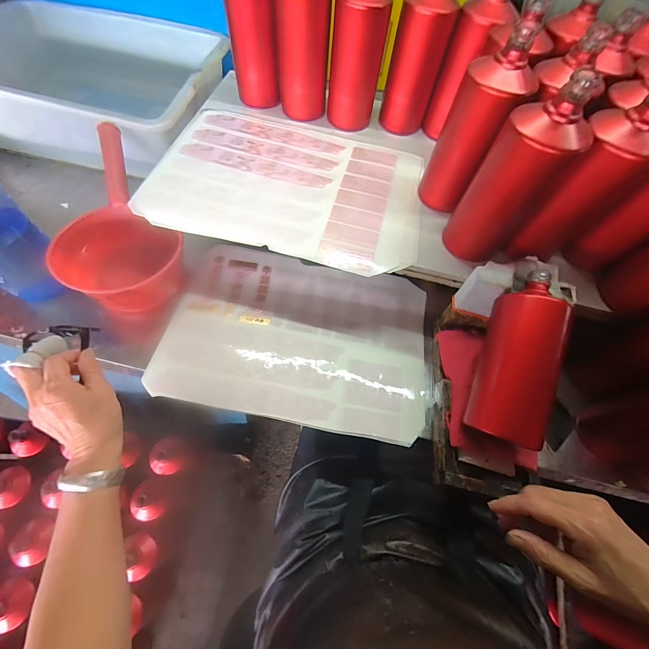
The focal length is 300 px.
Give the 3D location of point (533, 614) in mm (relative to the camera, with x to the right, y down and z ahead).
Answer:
(282, 391, 401)

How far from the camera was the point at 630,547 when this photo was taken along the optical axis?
243mm

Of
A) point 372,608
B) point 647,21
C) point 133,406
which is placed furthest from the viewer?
point 133,406

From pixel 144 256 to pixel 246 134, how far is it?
27.8cm

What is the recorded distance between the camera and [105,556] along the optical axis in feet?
0.923

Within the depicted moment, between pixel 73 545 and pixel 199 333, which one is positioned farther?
pixel 199 333

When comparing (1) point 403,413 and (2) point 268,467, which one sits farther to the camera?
(2) point 268,467

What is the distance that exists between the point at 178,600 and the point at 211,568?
0.095m

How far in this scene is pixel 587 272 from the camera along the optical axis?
16.96 inches

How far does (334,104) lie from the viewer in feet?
1.732

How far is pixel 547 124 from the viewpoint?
28.6 cm

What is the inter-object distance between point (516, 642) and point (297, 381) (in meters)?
0.330

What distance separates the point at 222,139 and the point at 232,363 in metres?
0.381

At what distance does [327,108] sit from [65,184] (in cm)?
56.6

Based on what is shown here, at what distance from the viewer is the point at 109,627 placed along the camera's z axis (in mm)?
256

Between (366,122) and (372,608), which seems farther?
(366,122)

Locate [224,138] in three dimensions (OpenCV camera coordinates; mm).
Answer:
(-170, -317, 507)

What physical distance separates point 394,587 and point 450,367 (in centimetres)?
26.0

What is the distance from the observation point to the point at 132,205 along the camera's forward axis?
1.407 feet

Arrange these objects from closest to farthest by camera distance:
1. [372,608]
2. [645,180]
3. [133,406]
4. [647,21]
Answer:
[372,608] → [645,180] → [647,21] → [133,406]

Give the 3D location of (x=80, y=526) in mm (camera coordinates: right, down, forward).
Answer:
(-230, 190, 279)

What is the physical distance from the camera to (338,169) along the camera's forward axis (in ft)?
1.609

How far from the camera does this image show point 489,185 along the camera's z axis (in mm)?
349
